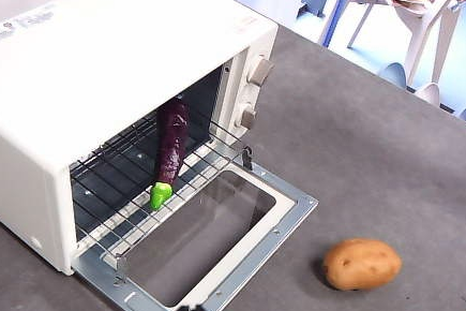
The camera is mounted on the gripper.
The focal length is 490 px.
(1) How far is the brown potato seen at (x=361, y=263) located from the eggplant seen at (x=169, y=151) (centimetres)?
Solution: 26.4 cm
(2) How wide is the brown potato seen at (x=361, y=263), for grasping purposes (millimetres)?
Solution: 63 mm
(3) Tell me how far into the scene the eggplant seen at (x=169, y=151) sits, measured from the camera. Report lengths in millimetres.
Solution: 568 mm
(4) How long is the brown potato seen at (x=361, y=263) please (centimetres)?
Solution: 9.4 cm
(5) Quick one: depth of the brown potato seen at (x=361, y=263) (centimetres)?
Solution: 58.3 cm
